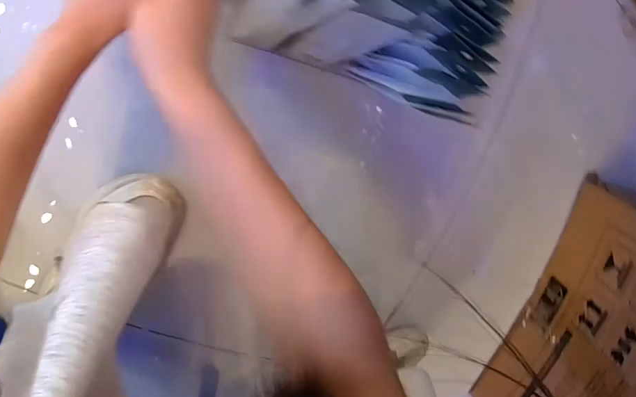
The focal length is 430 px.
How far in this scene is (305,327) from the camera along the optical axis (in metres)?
0.245

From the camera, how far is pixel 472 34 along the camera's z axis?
312mm

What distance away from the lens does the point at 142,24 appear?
23.9cm

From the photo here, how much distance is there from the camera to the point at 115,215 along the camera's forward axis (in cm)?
25.5

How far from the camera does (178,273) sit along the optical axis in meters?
0.523

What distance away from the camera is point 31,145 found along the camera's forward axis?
22.1cm

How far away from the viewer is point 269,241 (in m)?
0.246

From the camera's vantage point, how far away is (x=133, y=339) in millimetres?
557

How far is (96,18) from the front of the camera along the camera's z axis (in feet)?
0.809
